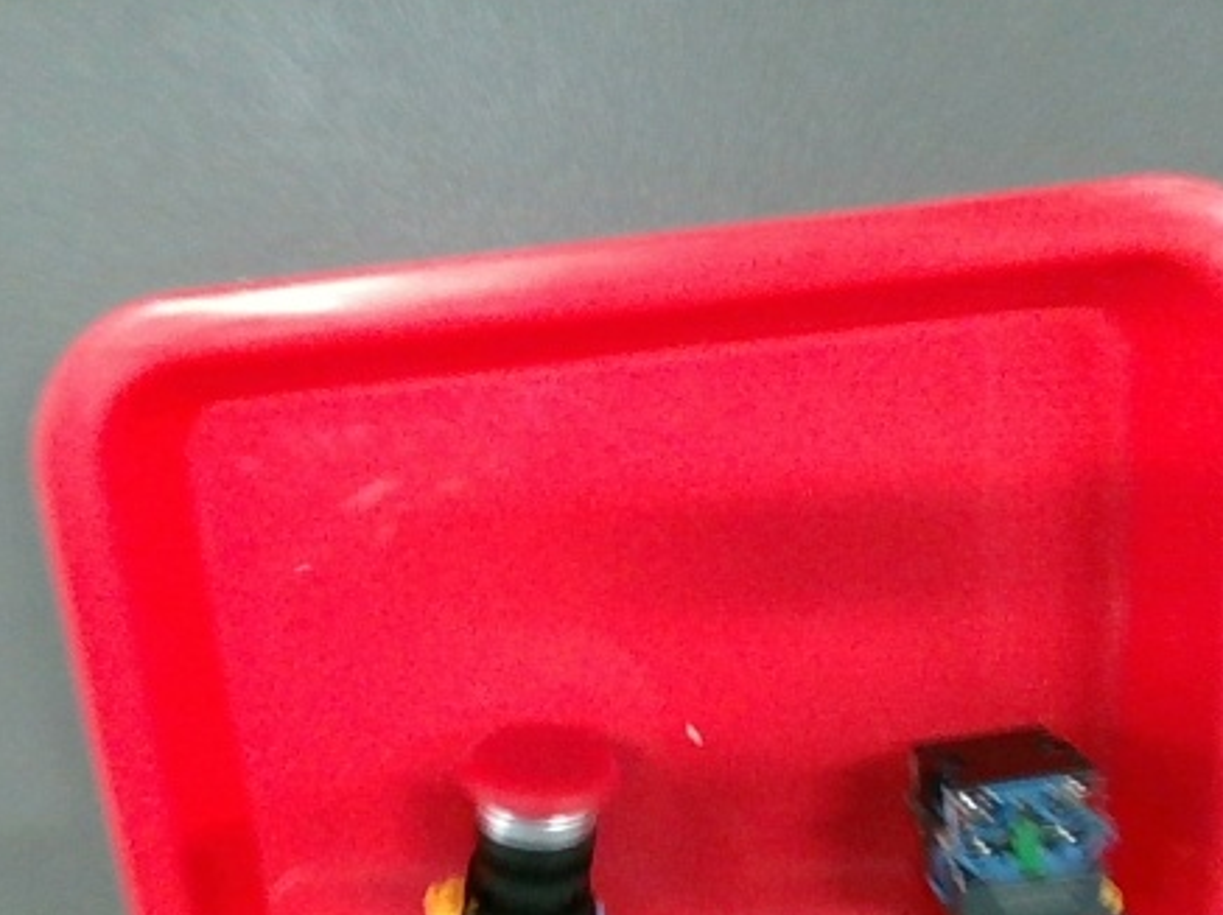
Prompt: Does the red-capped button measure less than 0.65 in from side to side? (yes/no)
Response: no

